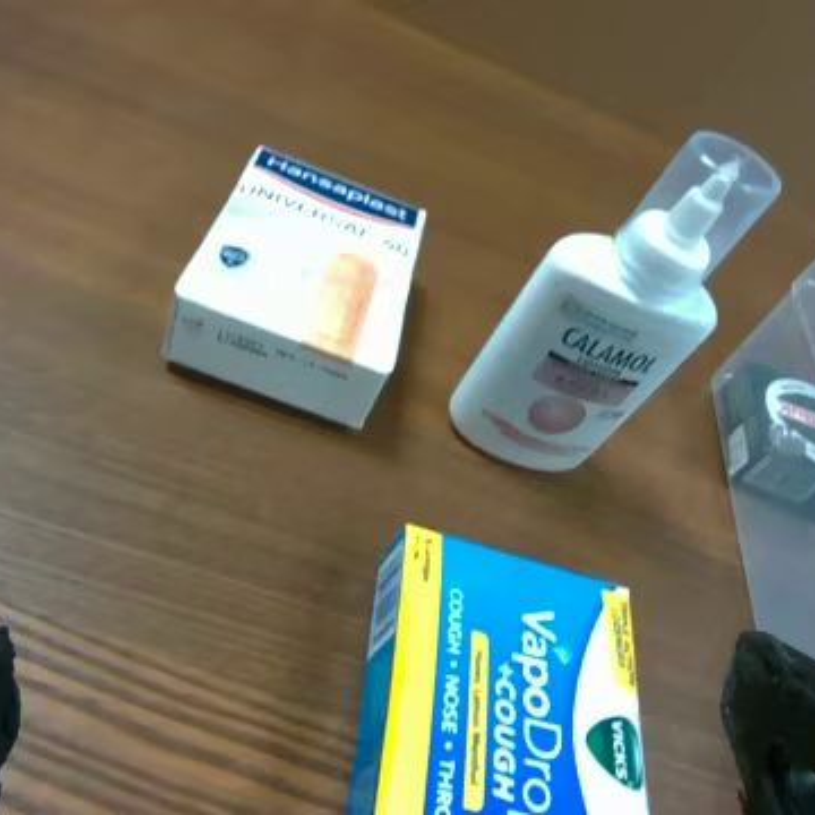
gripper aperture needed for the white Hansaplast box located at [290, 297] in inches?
approx. 3.1 inches

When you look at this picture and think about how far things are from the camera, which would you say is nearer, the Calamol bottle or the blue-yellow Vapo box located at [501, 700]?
the blue-yellow Vapo box

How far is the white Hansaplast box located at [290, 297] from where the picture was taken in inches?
approx. 10.3 inches

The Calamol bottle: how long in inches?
approx. 5.5 inches

